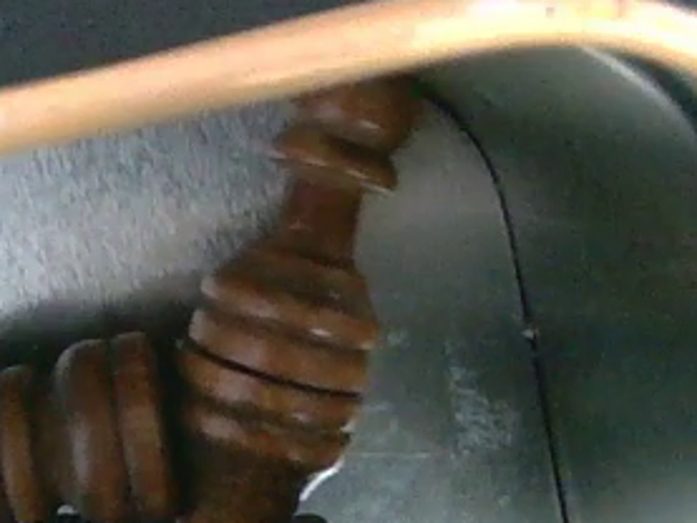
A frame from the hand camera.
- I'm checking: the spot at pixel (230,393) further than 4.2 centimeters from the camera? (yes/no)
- yes
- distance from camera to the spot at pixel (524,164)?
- 9.5 centimeters
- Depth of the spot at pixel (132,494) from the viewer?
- 8.2 centimeters
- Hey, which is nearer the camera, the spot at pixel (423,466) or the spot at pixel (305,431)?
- the spot at pixel (305,431)
